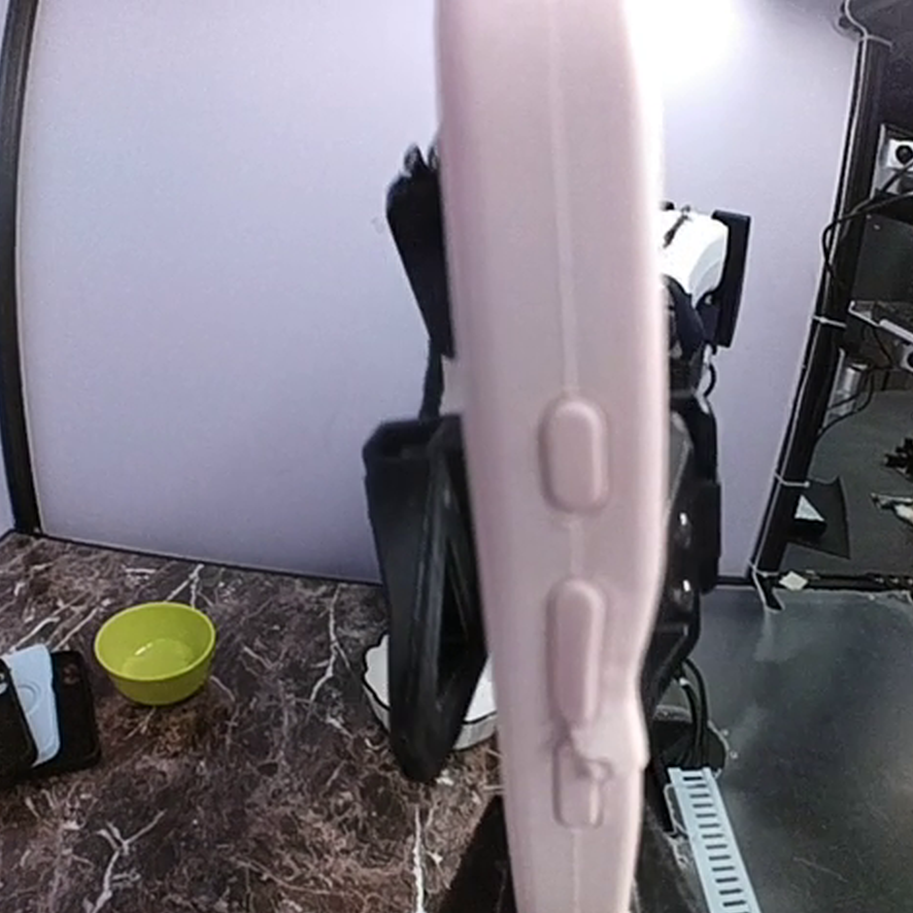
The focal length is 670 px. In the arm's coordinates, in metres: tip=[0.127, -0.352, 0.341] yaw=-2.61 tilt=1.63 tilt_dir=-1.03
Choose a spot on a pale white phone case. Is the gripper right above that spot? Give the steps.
Pale white phone case: at (550, 125)
Where the gripper would land: below the picture
Gap right in the picture ~ -0.013 m
Gap up in the picture ~ -0.022 m (measured parallel to the ground, though from here the point appears above the landing spot)
Picture right, in the arm's axes = (cos(yaw), sin(yaw)) = (cos(-2.61), sin(-2.61)) = (-0.862, -0.507)
Picture up, in the arm's axes = (-sin(yaw), cos(yaw)) = (0.507, -0.862)
Move = gap right * picture right + gap up * picture up = -0.013 * (-0.862, -0.507) + (-0.022) * (0.507, -0.862) = (0.000, 0.026) m
New position = tip + move = (0.127, -0.352) + (0.000, 0.026) = (0.127, -0.326) m
Distance to move = sqrt(0.000**2 + 0.026**2) = 0.026 m
Lined up (within 0.02 m)? 0.026 >= 0.02, so no
